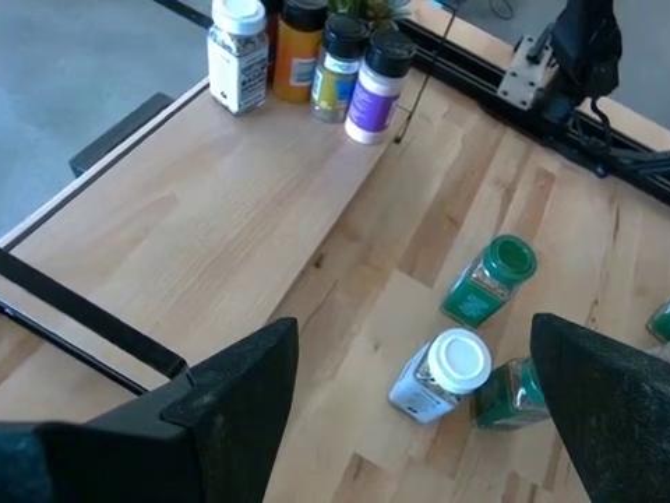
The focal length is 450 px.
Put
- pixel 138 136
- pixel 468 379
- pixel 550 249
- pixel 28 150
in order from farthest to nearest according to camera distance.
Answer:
1. pixel 28 150
2. pixel 550 249
3. pixel 138 136
4. pixel 468 379

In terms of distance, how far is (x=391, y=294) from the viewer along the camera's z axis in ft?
1.508

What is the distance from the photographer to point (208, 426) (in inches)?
2.49

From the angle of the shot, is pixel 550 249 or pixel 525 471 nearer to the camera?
pixel 525 471

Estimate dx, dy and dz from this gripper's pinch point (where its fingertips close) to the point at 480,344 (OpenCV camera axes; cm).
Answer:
(9.0, 4.9, 21.8)

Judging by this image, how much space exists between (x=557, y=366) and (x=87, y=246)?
1.244 feet

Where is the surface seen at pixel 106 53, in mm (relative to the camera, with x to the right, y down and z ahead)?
(-803, -698, 1654)

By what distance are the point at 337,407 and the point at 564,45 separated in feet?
1.640

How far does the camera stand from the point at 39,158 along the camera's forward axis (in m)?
1.391

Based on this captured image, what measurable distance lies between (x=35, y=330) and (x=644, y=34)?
337.9cm

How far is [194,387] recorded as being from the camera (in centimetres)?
7.1

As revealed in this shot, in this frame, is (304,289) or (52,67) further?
(52,67)

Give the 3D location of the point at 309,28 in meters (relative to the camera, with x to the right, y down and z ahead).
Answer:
(-0.024, -0.210, 0.430)

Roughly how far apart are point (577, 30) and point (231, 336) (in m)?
0.518

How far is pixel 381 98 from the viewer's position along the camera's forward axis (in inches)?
17.36

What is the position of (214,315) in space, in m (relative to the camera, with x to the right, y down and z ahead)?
(-0.096, 0.051, 0.368)

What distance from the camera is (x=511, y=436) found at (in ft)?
1.326

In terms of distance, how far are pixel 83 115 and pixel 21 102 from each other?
6.99 inches

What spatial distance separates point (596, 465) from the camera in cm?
7.7

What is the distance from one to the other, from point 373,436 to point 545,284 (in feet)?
0.881

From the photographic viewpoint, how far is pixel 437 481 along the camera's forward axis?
0.374 meters

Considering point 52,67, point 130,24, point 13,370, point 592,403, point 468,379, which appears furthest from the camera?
point 130,24

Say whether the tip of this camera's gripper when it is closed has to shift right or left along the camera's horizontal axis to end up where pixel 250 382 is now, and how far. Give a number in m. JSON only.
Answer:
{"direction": "left", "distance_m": 0.032}

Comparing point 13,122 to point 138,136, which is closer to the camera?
point 138,136

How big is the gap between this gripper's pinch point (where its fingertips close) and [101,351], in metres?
0.303

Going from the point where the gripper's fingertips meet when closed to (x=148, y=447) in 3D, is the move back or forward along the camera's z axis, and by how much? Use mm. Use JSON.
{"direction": "back", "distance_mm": 58}

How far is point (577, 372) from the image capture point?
0.082 metres
